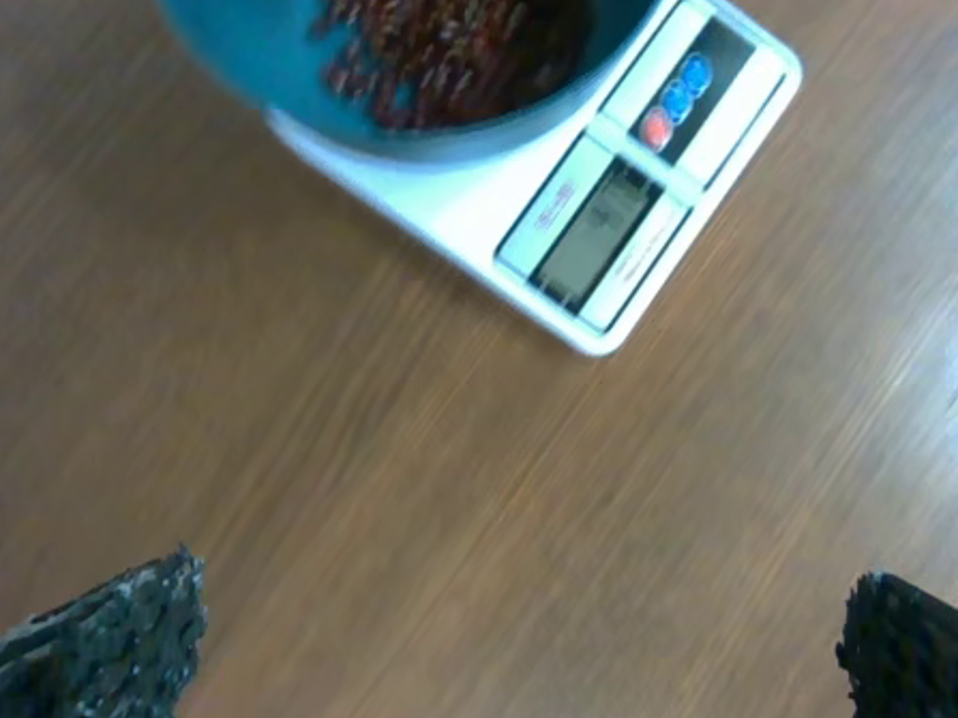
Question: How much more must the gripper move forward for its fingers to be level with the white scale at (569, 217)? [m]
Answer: Approx. 0.206 m.

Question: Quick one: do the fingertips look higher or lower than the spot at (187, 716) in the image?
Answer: In the image, the fingertips appear higher than the spot at (187, 716).

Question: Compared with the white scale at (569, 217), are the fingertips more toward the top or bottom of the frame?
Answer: The fingertips are closer to the bottom edge than the white scale at (569, 217).

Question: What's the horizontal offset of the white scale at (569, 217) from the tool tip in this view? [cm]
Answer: About 1.4 cm to the right, I think.

